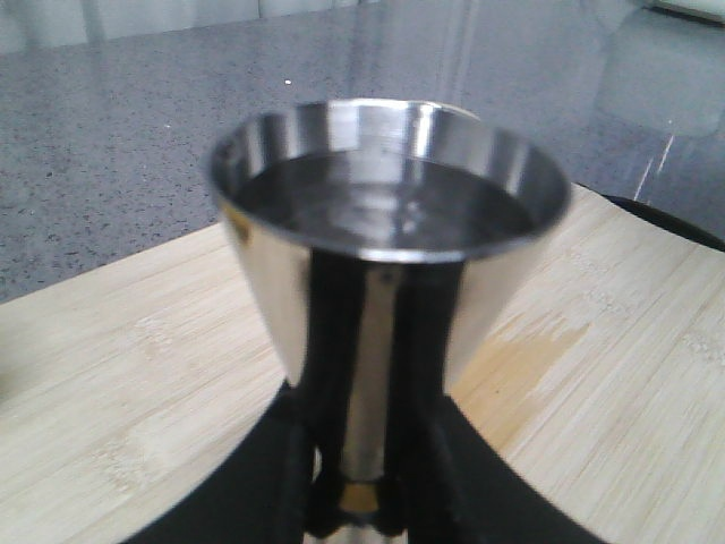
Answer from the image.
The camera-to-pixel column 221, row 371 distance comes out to 0.190 m.
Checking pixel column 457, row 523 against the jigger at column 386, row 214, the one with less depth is pixel column 457, row 523.
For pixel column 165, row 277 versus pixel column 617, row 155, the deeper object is pixel column 617, row 155.
